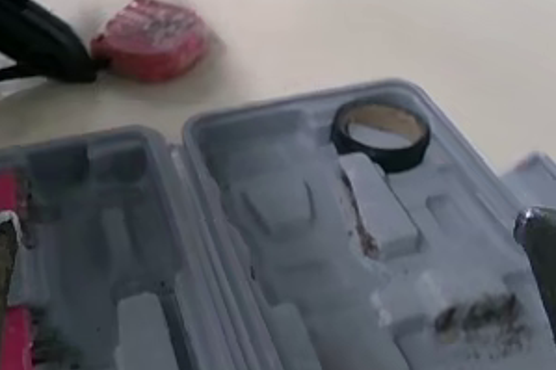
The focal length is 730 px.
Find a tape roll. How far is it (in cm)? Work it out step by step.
Position in the image: (367, 125)
Edges: (335, 115), (425, 151)
Size in pixels = sqrt((425 - 335)**2 + (151 - 115)**2) = 97 px
Physical size ~ 4.4 cm
Distance from the camera = focal length * physical size / size in pixels = 730 * 4.4 / 97 = 33.1 cm
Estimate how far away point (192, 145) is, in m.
0.323
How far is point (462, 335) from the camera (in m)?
0.262
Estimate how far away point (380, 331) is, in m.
0.265
